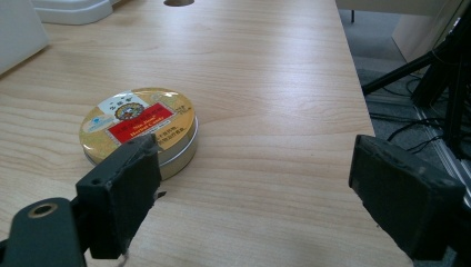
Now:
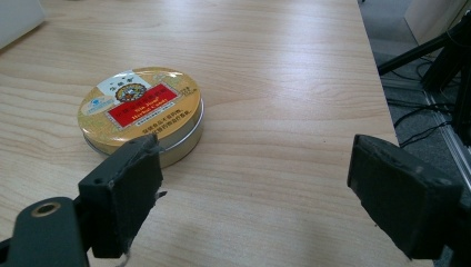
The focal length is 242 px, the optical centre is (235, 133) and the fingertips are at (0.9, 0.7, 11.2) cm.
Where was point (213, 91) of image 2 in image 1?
[207, 109]
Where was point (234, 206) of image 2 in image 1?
[227, 217]
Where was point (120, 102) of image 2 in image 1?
[119, 121]
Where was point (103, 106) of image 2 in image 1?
[104, 124]
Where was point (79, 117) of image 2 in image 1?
[80, 134]
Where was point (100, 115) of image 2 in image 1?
[100, 132]
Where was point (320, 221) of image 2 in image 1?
[307, 230]
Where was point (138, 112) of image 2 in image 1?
[136, 130]
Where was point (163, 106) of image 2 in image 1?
[160, 123]
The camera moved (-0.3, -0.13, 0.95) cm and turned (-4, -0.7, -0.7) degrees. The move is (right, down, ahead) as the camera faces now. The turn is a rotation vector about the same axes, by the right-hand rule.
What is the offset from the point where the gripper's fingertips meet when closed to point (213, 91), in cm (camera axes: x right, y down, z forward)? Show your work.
In image 1: (207, 109)
Lens distortion: small
Without the rotation = (207, 109) rotated by (4, 0.7, 0.7) degrees = (210, 92)
Parallax in x = 210 − 213 = -3 px, too small to triangulate
Depth ≈ 18.3 cm
Right of the camera = (x − centre x) × depth ÷ focal length = (213 − 235) × 18.3 ÷ 242 = -1.7 cm
Down from the camera = (y − centre y) × depth ÷ focal length = (91 − 133) × 18.3 ÷ 242 = -3.2 cm
From the fingertips = (right, down, depth) − fingertips = (-1.7, -3.2, 18.3) − (0.9, 0.7, 11.2) = (-2.6, -3.9, 7.1) cm
Between the fingers? no
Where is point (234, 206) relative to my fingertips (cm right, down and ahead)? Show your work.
In image 1: (227, 217)
Lens distortion: small
Without the rotation = (227, 217) rotated by (4, 0.7, 0.7) degrees = (229, 198)
Parallax in y = 198 − 206 = -8 px, too small to triangulate
Depth ≈ 12.3 cm
Right of the camera = (x − centre x) × depth ÷ focal length = (234 − 235) × 12.3 ÷ 242 = -0.1 cm
Down from the camera = (y − centre y) × depth ÷ focal length = (206 − 133) × 12.3 ÷ 242 = 3.7 cm
From the fingertips = (right, down, depth) − fingertips = (-0.1, 3.7, 12.3) − (0.9, 0.7, 11.2) = (-1.0, 3.0, 1.1) cm
Between the fingers? no
